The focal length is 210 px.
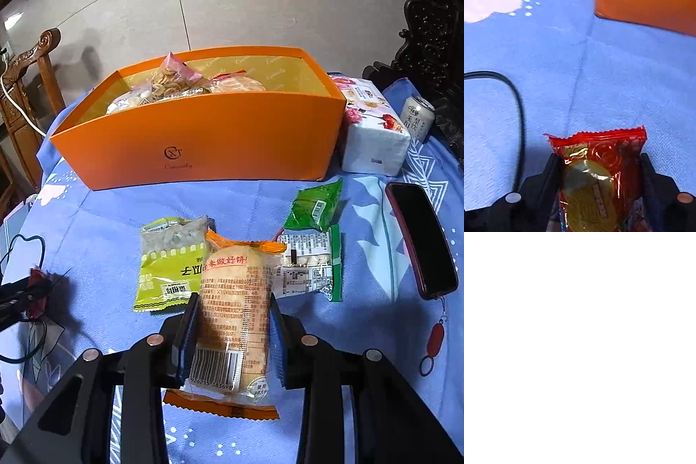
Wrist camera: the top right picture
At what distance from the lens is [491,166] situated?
0.13 m

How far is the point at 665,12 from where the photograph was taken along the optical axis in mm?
189

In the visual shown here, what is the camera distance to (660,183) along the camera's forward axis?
0.08 meters

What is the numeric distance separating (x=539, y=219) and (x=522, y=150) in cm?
7.4

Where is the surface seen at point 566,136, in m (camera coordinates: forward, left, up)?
(0.149, 0.010, -0.015)

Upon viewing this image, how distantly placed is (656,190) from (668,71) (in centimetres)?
14.7

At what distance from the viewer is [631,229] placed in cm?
9.5

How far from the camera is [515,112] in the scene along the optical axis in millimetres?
150

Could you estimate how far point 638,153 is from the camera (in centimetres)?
10.8

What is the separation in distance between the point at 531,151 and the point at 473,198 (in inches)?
2.17

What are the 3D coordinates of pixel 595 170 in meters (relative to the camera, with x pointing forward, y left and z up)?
(0.106, -0.008, -0.029)

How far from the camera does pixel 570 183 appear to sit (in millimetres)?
106

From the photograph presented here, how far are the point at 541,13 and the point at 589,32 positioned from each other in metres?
0.06

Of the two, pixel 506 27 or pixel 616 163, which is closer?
pixel 616 163

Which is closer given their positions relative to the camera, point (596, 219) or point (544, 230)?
point (544, 230)

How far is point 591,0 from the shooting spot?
0.709 ft

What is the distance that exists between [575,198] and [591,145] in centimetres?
3.0

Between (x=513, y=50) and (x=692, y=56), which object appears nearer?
(x=513, y=50)

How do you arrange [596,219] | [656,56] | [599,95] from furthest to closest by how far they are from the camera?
[656,56], [599,95], [596,219]

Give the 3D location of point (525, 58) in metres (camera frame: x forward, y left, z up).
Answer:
(0.170, 0.049, 0.049)

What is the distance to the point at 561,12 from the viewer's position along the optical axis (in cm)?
20.0

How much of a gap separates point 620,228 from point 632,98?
108mm

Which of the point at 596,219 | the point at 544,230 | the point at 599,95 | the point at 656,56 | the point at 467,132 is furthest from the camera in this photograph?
the point at 656,56
